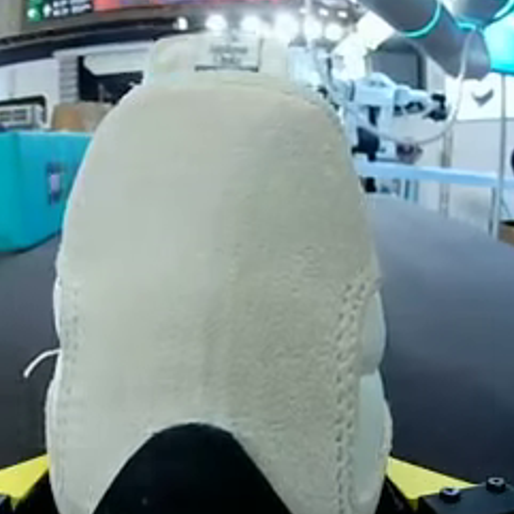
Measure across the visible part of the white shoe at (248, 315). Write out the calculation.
Real size ~ 5.8 cm
Edge pixels: (57, 301), (382, 326)
Size in pixels = sqrt((382 - 57)**2 + (326 - 301)**2) = 326 px
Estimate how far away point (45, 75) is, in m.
5.50
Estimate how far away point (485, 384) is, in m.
0.21
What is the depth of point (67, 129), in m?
2.05
